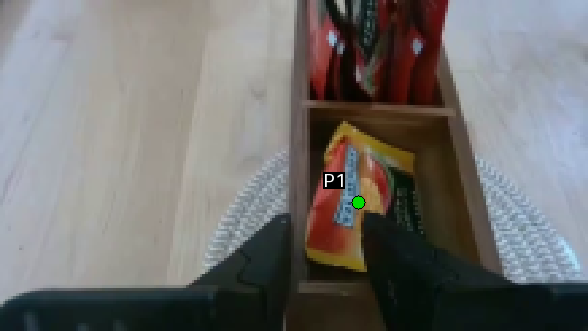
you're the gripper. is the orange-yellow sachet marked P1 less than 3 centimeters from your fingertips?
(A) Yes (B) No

(A) Yes

